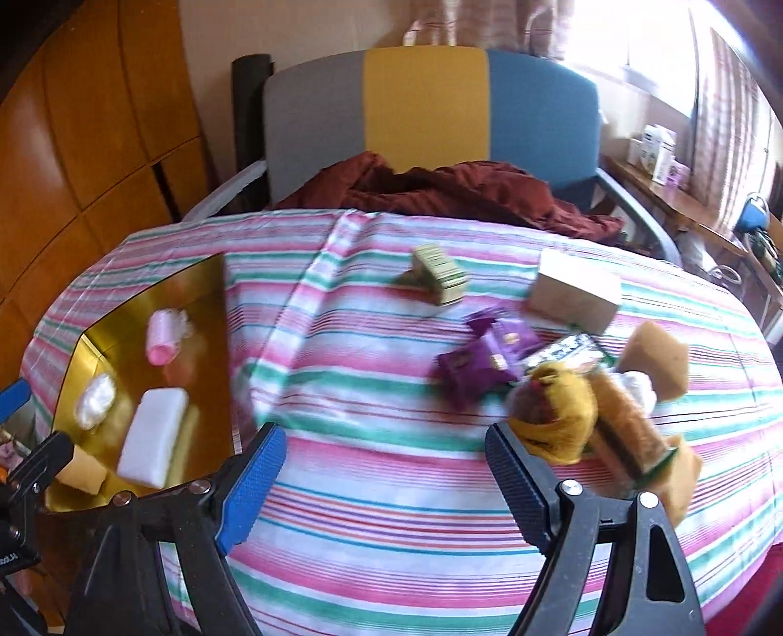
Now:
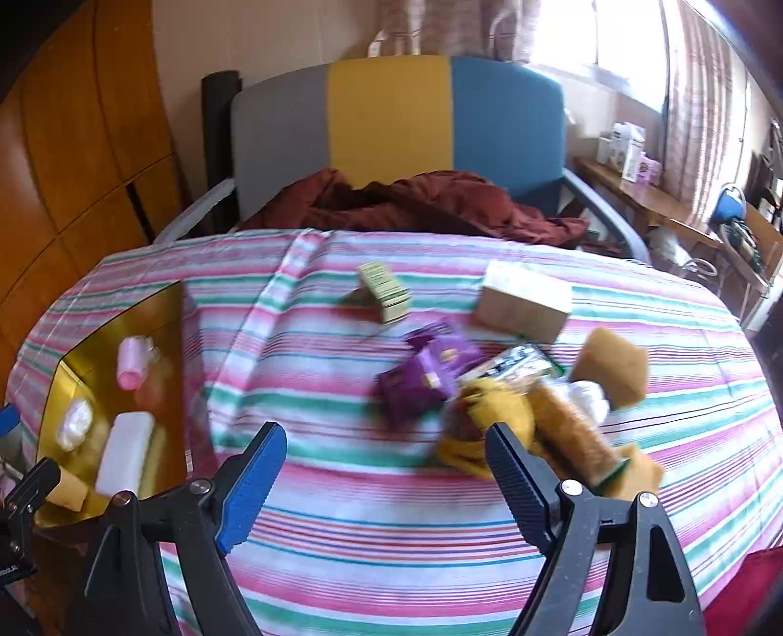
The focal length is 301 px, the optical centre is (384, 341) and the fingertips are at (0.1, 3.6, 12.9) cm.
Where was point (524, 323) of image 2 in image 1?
[576, 313]
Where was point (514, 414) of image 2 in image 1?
[582, 398]
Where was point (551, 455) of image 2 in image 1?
[607, 441]
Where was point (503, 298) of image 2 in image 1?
[558, 286]
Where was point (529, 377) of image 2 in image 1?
[585, 365]
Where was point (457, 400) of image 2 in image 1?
[530, 381]
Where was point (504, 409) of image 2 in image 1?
[575, 391]
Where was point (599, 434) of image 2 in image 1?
[650, 422]
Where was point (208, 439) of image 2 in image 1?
[251, 419]
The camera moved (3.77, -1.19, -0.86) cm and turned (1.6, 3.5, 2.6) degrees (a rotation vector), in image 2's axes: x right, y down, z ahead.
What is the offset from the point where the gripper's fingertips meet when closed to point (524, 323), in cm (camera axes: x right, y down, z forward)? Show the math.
Match in image 1: (576, 313)
Lens distortion: too large to triangulate
Estimated depth ≈ 28.9 cm
Right of the camera ≈ 14.5 cm
Down from the camera ≈ -1.9 cm
From the fingertips = (right, down, depth) - fingertips = (14.5, -1.9, 28.9) - (0.1, 3.6, 12.9) = (14.4, -5.5, 16.0) cm
If I closed now, would that point be between the fingertips? no
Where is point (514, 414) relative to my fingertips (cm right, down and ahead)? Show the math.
Match in image 1: (582, 398)
Lens distortion: too large to triangulate
Estimated depth ≈ 18.1 cm
Right of the camera ≈ 8.5 cm
Down from the camera ≈ 4.8 cm
From the fingertips = (right, down, depth) - fingertips = (8.5, 4.8, 18.1) - (0.1, 3.6, 12.9) = (8.4, 1.2, 5.2) cm
If I closed now, would that point be between the fingertips? no
